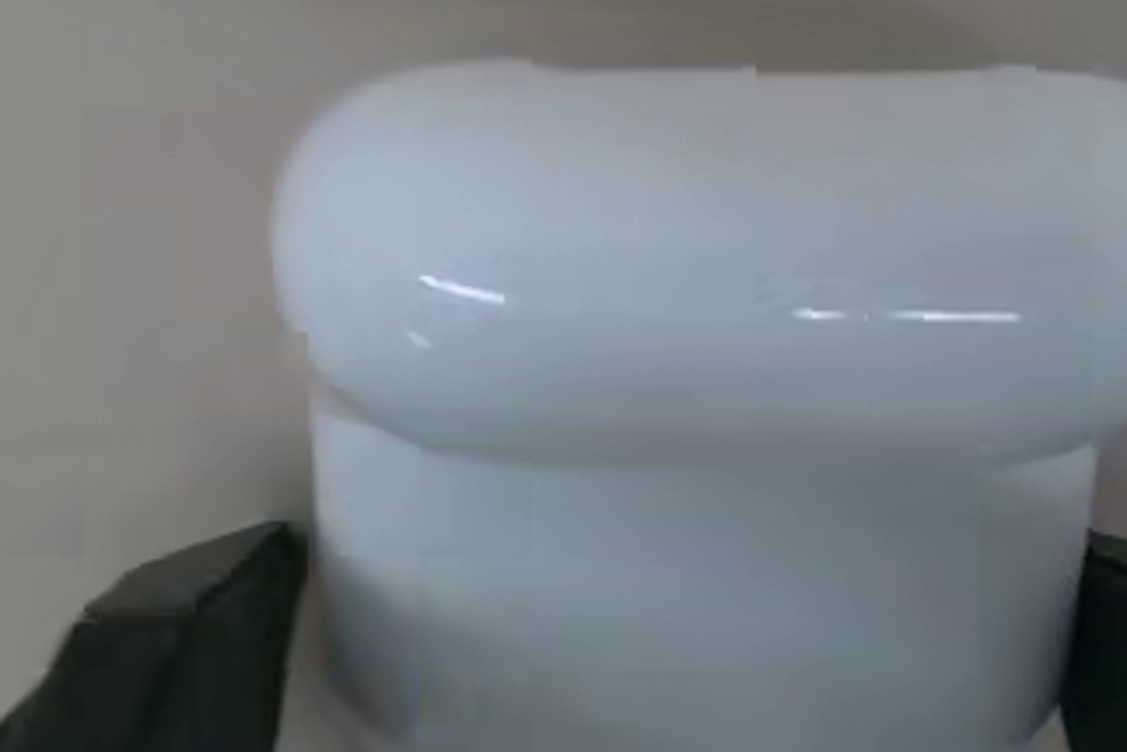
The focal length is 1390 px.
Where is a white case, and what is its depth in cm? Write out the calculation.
Position in the image: (722, 445)
Edges: (313, 442), (1100, 442)
Apparent size = 1100 − 313 = 787 px
Physical size ≈ 4.7 cm
Depth = focal length × physical size / apparent size = 1390 × 4.7 / 787 = 8.3 cm
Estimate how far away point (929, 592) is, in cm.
8.6
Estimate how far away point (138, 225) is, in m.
0.09
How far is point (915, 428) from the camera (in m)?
0.07
